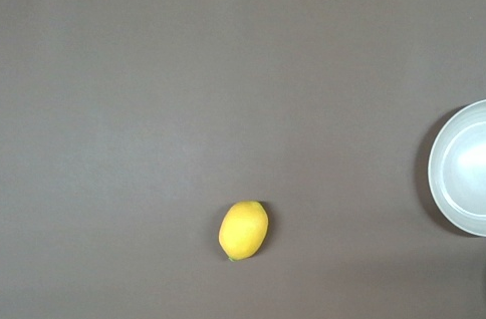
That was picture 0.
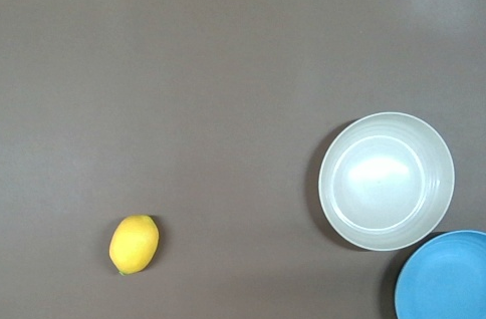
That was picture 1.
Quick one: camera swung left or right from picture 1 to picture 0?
left
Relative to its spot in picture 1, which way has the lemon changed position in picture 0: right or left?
right
